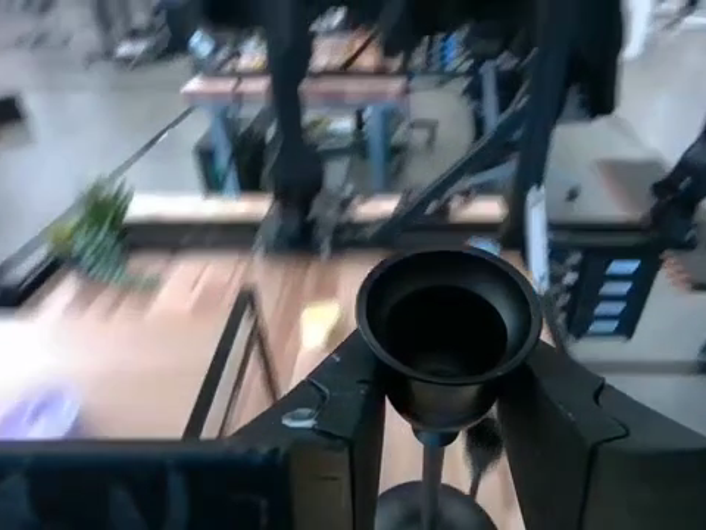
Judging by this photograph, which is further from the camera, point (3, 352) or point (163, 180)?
point (163, 180)

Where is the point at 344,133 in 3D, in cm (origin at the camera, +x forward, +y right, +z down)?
(300.4, -4.4, -82.4)

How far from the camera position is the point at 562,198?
262.1 cm

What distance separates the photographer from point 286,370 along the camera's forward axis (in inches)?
22.54

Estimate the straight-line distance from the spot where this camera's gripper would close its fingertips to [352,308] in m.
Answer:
0.553

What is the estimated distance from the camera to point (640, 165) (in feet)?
9.552

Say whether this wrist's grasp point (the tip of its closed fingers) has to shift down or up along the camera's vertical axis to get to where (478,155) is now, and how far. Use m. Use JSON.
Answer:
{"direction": "up", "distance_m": 0.177}

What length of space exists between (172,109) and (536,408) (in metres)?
4.763

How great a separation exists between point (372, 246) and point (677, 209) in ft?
1.583

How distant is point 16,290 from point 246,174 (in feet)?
4.669

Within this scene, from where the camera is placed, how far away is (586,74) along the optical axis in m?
2.182

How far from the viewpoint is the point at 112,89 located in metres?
4.918

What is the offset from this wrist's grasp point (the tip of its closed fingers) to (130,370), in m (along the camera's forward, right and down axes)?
(0.278, -0.193, 0.062)

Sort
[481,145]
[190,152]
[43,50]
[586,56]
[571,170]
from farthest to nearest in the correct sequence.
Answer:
[43,50]
[190,152]
[571,170]
[586,56]
[481,145]

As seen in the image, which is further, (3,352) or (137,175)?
(137,175)

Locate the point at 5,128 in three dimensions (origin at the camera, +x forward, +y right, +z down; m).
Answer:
(4.070, -2.792, -1.097)

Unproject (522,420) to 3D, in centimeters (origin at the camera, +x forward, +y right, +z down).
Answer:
(7.8, 2.9, 2.6)

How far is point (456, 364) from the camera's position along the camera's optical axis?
10.2 centimetres

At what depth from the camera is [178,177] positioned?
3169 millimetres

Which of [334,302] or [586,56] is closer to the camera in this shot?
[334,302]

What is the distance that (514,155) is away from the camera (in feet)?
2.176

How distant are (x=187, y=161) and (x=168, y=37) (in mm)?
2518

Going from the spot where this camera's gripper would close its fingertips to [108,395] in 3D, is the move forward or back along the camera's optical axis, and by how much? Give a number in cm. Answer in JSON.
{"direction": "forward", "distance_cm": 25.8}

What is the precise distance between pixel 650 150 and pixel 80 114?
15.042 feet

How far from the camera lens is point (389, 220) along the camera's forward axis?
0.752 m

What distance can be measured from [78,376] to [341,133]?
9.108 feet

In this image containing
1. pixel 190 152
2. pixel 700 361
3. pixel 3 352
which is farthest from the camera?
pixel 190 152
